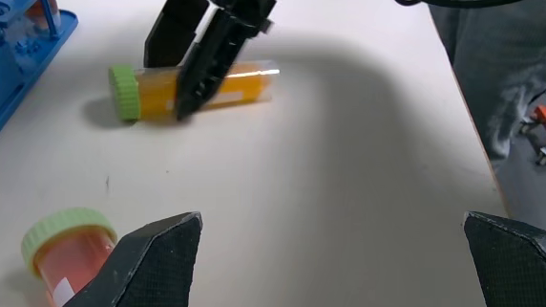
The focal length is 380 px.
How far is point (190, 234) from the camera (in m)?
0.096
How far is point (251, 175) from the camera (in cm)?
22.6
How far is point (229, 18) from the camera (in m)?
0.221
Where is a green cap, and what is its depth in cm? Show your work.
Position in the image: (122, 78)
Endpoints: (119, 65), (134, 120)
Apparent size = √((134 − 119)² + (120 − 65)²) = 57 px
Real size ≈ 3.4 cm
Depth = focal length × real size ÷ apparent size = 380 × 3.4 ÷ 57 = 22.7 cm
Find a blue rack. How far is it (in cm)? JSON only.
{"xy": [14, 76], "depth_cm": 23.6}
